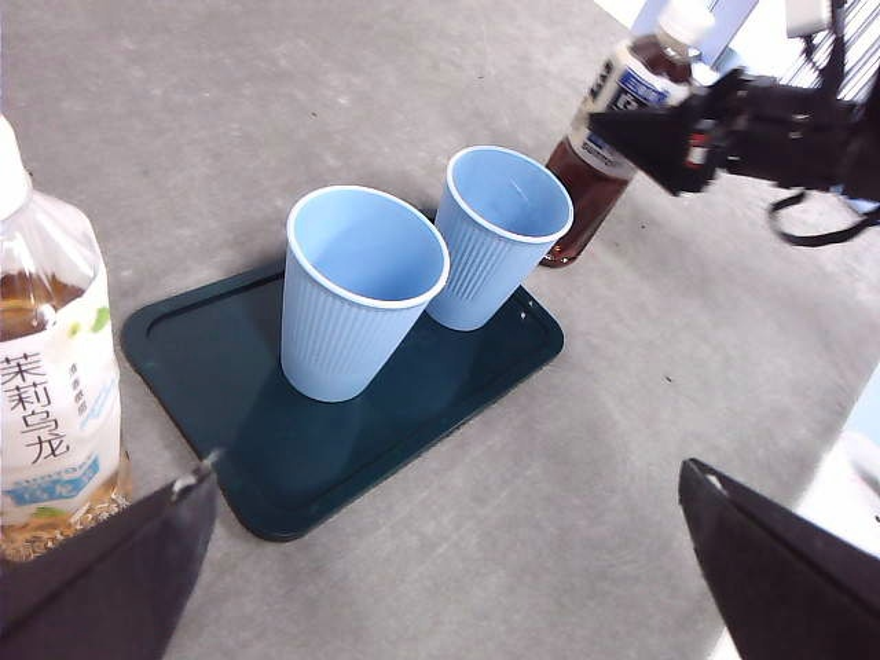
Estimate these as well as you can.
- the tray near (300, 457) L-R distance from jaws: 85 millimeters to the left
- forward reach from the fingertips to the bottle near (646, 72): 337 millimeters
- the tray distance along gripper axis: 199 millimeters
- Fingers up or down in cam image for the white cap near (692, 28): up
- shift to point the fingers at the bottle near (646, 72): 127 millimeters to the right, 86 millimeters up
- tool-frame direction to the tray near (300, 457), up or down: down
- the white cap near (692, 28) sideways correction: 150 millimeters to the right
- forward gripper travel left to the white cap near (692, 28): 330 millimeters
